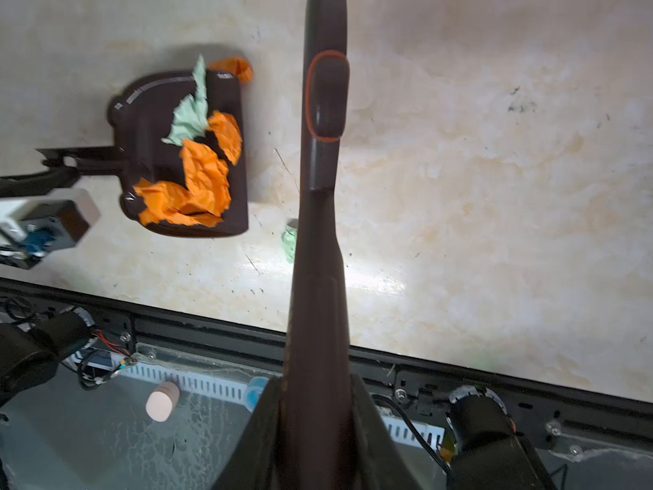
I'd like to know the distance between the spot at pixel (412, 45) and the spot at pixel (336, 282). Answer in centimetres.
approx. 29.2 cm

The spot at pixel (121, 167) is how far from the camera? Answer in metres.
approx. 0.297 m

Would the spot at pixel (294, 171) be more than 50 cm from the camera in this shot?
nope

